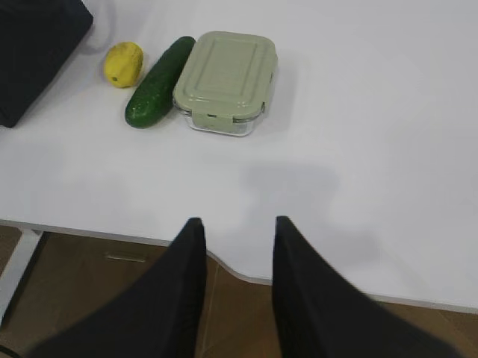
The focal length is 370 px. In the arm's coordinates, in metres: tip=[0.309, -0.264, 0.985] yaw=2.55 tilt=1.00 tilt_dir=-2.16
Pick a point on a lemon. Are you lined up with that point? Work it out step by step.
Lemon: at (123, 65)
Where the gripper would land if lowered vertically: (236, 340)
Error right in the picture ≈ -0.137 m
Error up in the picture ≈ 0.317 m
Picture right, in the arm's axes = (cos(yaw), sin(yaw)) = (cos(2.55), sin(2.55)) = (-0.830, 0.558)
Picture up, in the arm's axes = (-sin(yaw), cos(yaw)) = (-0.558, -0.830)
Move = error right · picture right + error up · picture up = -0.137 · (-0.830, 0.558) + 0.317 · (-0.558, -0.830) = (-0.063, -0.340) m
New position = tip + move = (0.309, -0.264) + (-0.063, -0.340) = (0.246, -0.604) m
Distance to move = √((-0.063)² + (-0.340)²) = 0.346 m
Lined up (within 0.02 m)? 0.346 ≥ 0.02, so no
